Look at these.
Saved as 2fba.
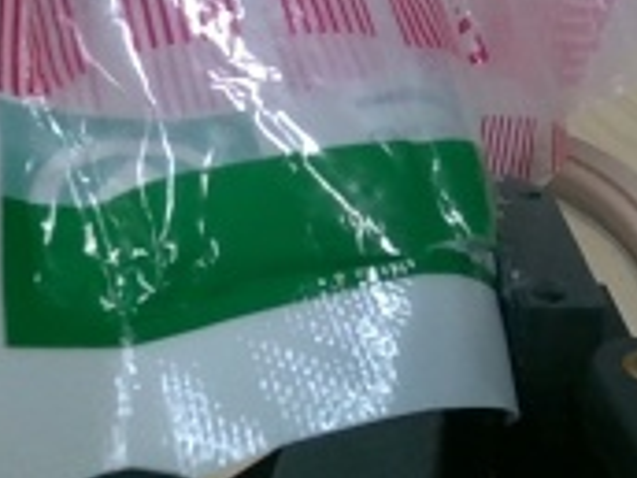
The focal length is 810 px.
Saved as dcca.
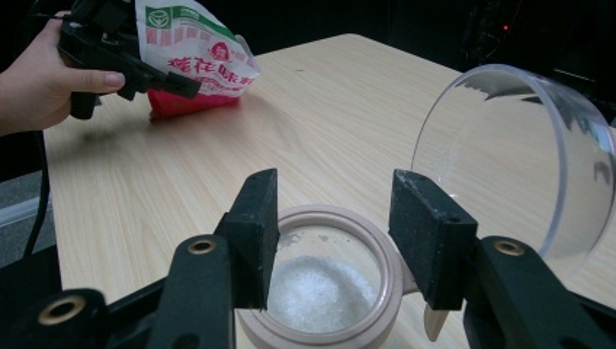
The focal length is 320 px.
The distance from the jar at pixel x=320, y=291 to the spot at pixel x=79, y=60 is 32.1 centimetres.
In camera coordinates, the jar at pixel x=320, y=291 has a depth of 16.6 centimetres.
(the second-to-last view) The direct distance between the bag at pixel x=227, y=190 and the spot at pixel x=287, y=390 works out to 1.9 centimetres.
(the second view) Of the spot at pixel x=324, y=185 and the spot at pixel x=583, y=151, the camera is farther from the spot at pixel x=324, y=185.
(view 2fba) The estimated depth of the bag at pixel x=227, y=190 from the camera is 7.7 centimetres.
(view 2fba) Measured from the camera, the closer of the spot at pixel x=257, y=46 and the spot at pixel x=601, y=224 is the spot at pixel x=257, y=46.
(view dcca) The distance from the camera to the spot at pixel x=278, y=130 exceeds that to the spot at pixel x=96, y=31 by 9.4 centimetres.
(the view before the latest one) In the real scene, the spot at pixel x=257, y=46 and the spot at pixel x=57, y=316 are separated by 3.1 centimetres, point to point.
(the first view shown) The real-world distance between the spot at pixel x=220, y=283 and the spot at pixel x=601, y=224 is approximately 9.1 centimetres.
